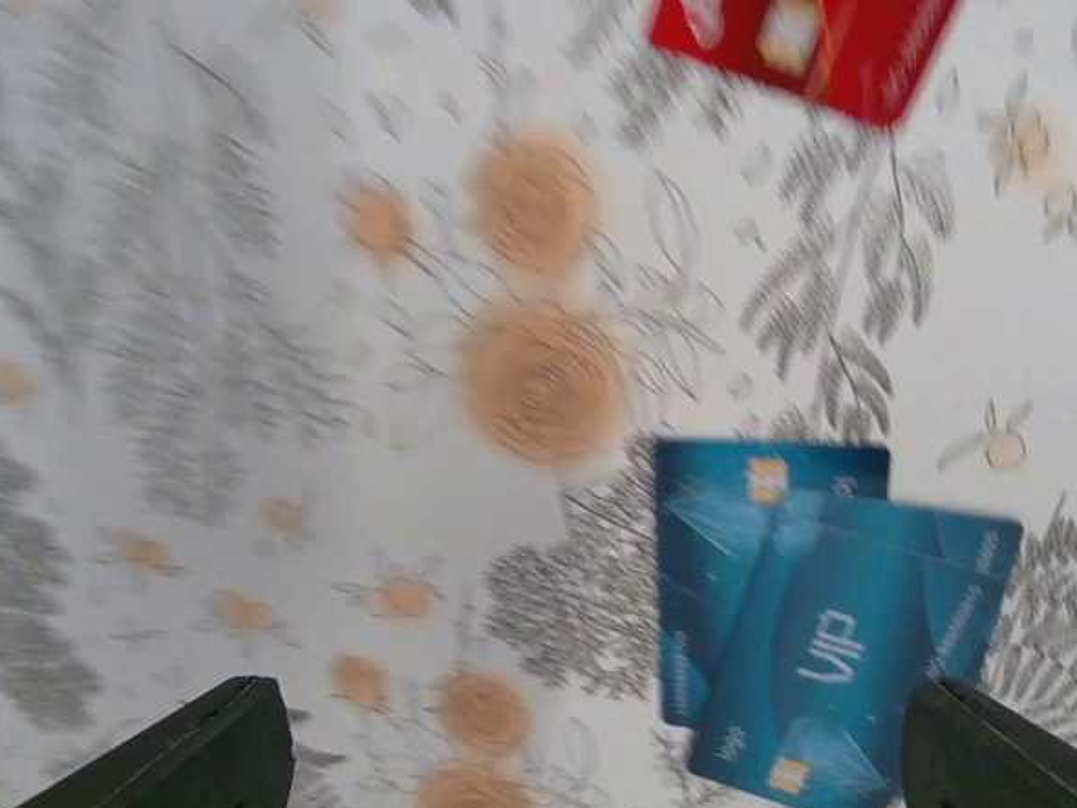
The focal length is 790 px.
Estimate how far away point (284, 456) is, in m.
0.216
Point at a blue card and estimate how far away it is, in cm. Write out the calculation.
Location: (867, 616)
Edges: (742, 611), (933, 677)
Apparent size = sqrt((933 - 742)^2 + (677 - 611)^2) = 202 px
Physical size ≈ 4.9 cm
Distance = focal length * physical size / apparent size = 790 * 4.9 / 202 = 19.2 cm
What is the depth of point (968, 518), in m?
0.178
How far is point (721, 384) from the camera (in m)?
0.180
